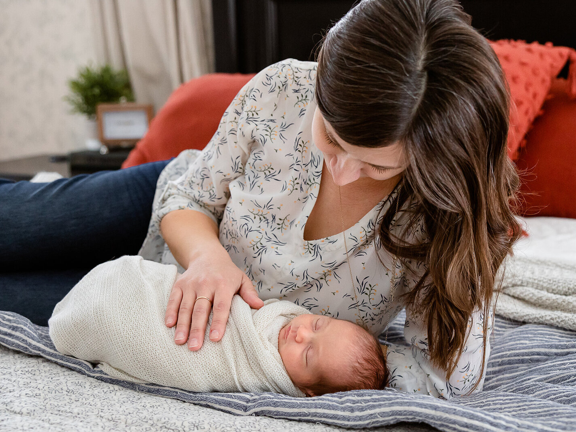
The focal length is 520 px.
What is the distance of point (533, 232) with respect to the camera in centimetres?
159

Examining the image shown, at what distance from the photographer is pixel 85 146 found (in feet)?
10.8

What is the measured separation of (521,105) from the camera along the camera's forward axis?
1.58m

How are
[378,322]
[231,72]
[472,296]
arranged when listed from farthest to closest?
[231,72]
[378,322]
[472,296]

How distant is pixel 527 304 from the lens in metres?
1.23

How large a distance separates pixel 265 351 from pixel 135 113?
77.2 inches

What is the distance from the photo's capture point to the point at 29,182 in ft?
4.36

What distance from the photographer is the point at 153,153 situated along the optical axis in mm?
1960

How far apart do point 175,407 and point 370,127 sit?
506 millimetres

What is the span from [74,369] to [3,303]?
353 mm

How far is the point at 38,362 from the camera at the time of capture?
92 cm

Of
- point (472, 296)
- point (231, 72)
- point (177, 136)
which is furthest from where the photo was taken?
point (231, 72)

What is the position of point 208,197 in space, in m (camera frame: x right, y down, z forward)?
(-0.18, -0.04, 1.20)

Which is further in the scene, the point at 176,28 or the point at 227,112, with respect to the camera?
the point at 176,28

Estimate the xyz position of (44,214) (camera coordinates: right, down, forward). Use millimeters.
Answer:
(-578, -3, 1233)

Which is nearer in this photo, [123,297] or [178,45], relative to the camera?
[123,297]

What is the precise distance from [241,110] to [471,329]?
2.16ft

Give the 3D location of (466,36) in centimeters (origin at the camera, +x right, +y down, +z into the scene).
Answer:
(24, -24, 70)

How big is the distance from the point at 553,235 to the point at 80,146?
2774 mm

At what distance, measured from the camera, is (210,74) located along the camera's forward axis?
2.11m

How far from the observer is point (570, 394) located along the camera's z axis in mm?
793

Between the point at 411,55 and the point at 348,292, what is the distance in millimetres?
523

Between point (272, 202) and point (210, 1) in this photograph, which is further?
point (210, 1)
